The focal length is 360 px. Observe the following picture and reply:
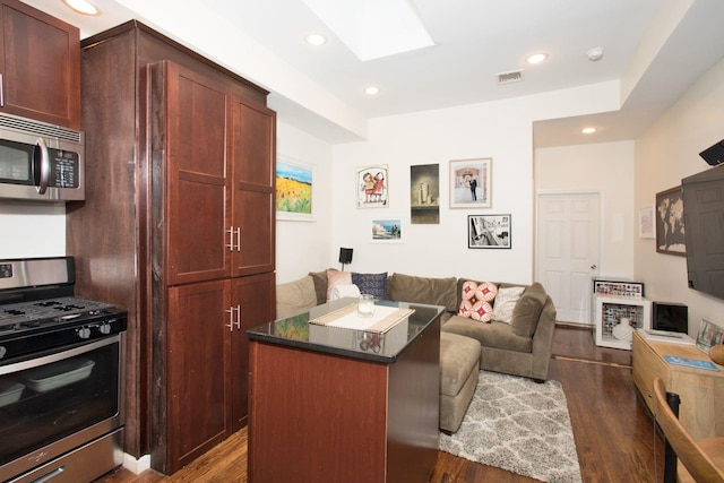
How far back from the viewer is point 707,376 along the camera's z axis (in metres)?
2.27

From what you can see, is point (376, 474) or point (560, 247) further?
point (560, 247)

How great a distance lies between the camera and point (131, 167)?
79.6 inches

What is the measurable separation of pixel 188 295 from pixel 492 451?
7.10ft

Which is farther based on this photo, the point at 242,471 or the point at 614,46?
the point at 614,46

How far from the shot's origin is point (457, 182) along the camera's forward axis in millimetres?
4359

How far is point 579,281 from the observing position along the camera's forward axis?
534cm

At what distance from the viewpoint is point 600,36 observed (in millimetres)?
2766

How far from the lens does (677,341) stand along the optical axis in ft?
9.42

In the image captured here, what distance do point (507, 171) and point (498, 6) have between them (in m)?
2.05

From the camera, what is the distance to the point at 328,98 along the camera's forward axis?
151 inches

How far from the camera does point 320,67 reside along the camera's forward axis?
3.26 meters

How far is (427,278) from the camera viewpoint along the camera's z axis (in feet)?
14.4

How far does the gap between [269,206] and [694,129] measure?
12.0 feet

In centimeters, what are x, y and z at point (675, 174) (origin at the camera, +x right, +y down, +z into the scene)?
(306, -65, 347)

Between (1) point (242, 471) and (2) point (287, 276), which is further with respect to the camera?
(2) point (287, 276)

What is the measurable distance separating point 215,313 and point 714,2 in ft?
11.1

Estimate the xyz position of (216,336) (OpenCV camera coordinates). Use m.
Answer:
(-0.94, 0.62, 2.31)

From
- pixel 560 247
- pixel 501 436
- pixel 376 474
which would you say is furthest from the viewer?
pixel 560 247

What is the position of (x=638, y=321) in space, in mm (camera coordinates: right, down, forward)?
(3393, 985, 4367)

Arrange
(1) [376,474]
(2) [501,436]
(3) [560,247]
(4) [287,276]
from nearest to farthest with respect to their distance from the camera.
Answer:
(1) [376,474], (2) [501,436], (4) [287,276], (3) [560,247]

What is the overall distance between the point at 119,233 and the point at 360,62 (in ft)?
7.71

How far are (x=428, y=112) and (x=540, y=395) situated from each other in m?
3.34
